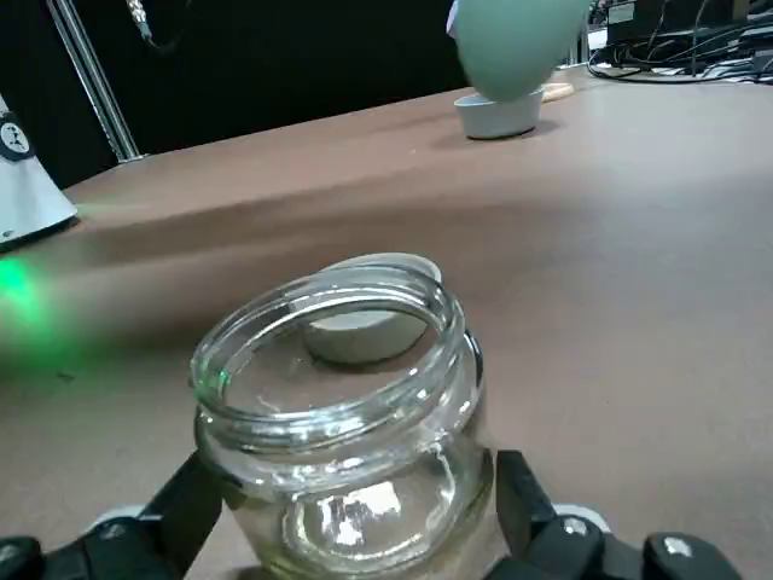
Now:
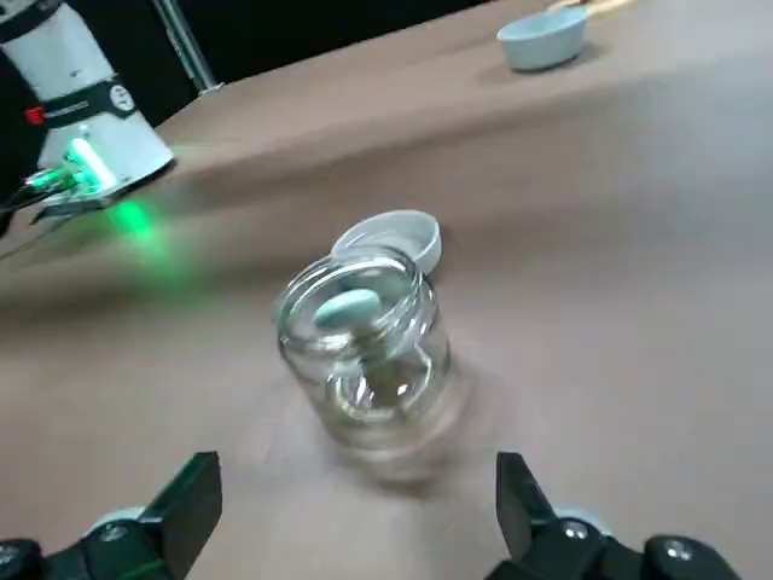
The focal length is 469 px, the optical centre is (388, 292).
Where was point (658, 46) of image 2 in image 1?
[613, 121]
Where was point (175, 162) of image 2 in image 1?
[79, 219]
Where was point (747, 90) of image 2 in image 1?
[726, 150]
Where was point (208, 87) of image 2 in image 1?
[130, 156]
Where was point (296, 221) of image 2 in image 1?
[233, 274]
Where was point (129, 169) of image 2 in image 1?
[14, 223]
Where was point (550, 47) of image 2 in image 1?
[508, 116]
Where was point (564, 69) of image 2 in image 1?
[521, 138]
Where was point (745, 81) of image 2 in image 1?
[720, 144]
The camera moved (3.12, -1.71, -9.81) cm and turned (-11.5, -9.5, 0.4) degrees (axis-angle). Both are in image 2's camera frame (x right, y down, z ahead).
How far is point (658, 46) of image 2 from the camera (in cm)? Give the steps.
Same point in image 1: (613, 121)
Lens distortion: small
Without the rotation = (613, 121) rotated by (11.5, 9.5, -0.4) degrees = (749, -25)
Parallax in x = 749 - 658 = 91 px
Pixels from centre = 749 - 388 = 361 px
Depth = (focal length × move right - pixels from centre × move ahead) / parallax = (469 × 3.12 - 361 × (-9.81)) / 91 = (1463.28 - (-3541.41)) / 91 = 5004.69 / 91 = 55.0 cm
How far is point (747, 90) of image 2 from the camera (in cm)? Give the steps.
Same point in image 1: (726, 150)
Lens distortion: small
Without the rotation = (726, 150) rotated by (11.5, 9.5, -0.4) degrees = (904, 1)
Parallax in x = 904 - 747 = 157 px
Pixels from centre = 904 - 388 = 516 px
Depth = (focal length × move right - pixels from centre × move ahead) / parallax = (469 × 3.12 - 516 × (-9.81)) / 157 = (1463.28 - (-5061.96)) / 157 = 6525.24 / 157 = 41.6 cm
